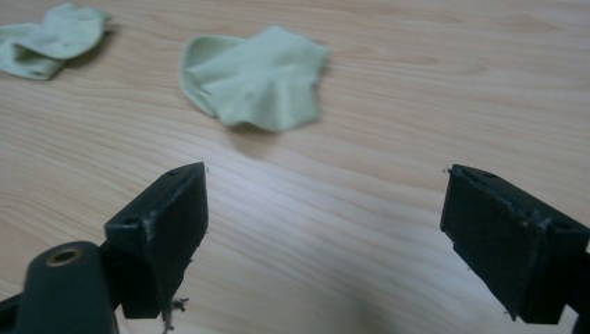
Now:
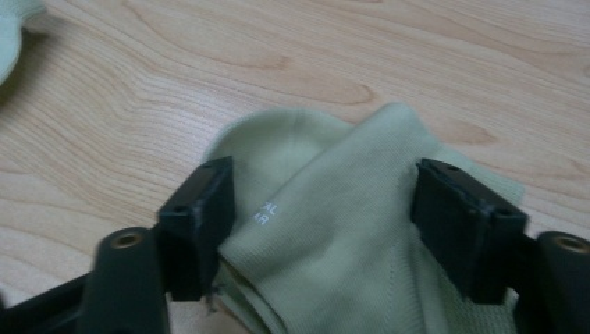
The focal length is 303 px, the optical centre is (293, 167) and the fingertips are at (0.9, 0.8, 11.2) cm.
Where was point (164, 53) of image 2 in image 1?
[169, 31]
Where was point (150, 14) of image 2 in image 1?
[163, 17]
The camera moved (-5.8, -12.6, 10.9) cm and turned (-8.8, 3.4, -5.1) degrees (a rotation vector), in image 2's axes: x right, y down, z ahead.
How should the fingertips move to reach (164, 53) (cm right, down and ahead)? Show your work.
In image 1: (169, 31)
Lens distortion: small
Corrected for the turn = (169, 31) rotated by (8.8, -3.4, 5.1) degrees = (151, -47)
Shift in y = -47 - 53 = -100 px
Pixels from centre = -47 - 167 = -214 px
Depth = (focal length * move down - pixels from centre * move ahead) / shift = (303 * (-12.6) - (-214) * 10.9) / (-100) = (-3817.8 - (-2332.6)) / (-100) = -1485.2 / (-100) = 14.9 cm
Right of the camera = (x - centre x) * depth / focal length = (164 - 293) * 14.9 / 303 = -6.3 cm
Down from the camera = (y - centre y) * depth / focal length = (53 - 167) * 14.9 / 303 = -5.6 cm
From the fingertips = (right, down, depth) - fingertips = (-6.3, -5.6, 14.9) - (0.9, 0.8, 11.2) = (-7.2, -6.4, 3.7) cm
If I closed now, would that point be between the fingertips? no
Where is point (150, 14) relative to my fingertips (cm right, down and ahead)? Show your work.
In image 1: (163, 17)
Lens distortion: small
Corrected for the turn = (163, 17) rotated by (8.8, -3.4, 5.1) degrees = (145, -66)
Shift in y = -66 - 14 = -80 px
Pixels from centre = -66 - 167 = -233 px
Depth = (focal length * move down - pixels from centre * move ahead) / shift = (303 * (-12.6) - (-233) * 10.9) / (-80) = (-3817.8 - (-2539.7)) / (-80) = -1278.1 / (-80) = 16.0 cm
Right of the camera = (x - centre x) * depth / focal length = (150 - 293) * 16.0 / 303 = -7.6 cm
Down from the camera = (y - centre y) * depth / focal length = (14 - 167) * 16.0 / 303 = -8.1 cm
From the fingertips = (right, down, depth) - fingertips = (-7.6, -8.1, 16.0) - (0.9, 0.8, 11.2) = (-8.5, -8.9, 4.8) cm
If I closed now, would that point be between the fingertips? no
